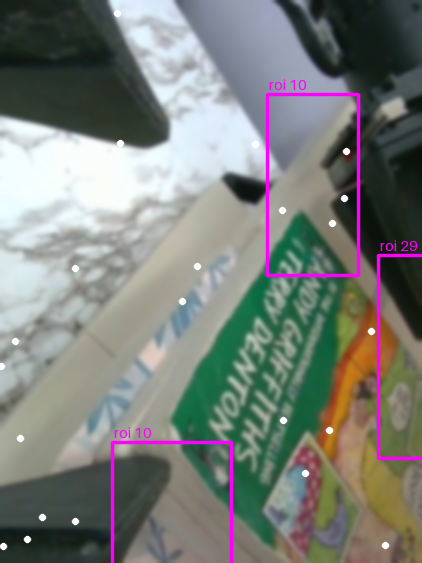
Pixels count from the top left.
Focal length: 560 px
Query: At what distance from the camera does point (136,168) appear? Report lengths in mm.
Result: 567
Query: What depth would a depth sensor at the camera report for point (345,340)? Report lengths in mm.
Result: 218
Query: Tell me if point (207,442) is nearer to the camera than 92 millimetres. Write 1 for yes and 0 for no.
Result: 0
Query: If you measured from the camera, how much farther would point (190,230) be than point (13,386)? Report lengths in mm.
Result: 126
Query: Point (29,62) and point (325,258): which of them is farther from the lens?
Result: point (325,258)
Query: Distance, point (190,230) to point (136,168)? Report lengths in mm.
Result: 86
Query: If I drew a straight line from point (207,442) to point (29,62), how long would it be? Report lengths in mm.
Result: 103
